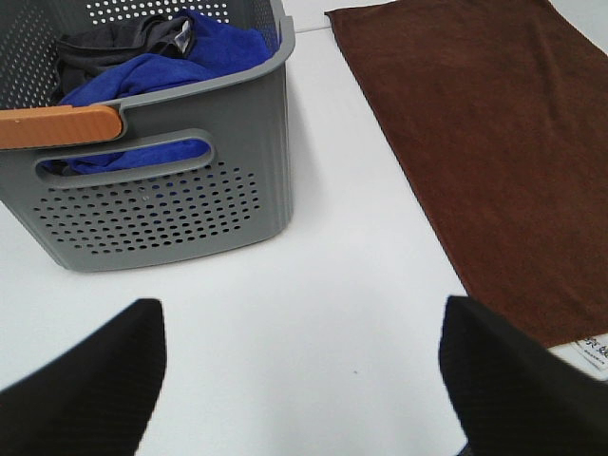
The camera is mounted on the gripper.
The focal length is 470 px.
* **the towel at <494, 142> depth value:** 0.53 m
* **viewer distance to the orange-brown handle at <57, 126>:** 0.29 m
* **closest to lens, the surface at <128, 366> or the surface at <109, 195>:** the surface at <128, 366>
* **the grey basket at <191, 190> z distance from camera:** 0.36 m
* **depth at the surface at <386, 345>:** 0.38 m
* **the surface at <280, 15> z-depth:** 0.37 m
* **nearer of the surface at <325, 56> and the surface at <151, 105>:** the surface at <151, 105>
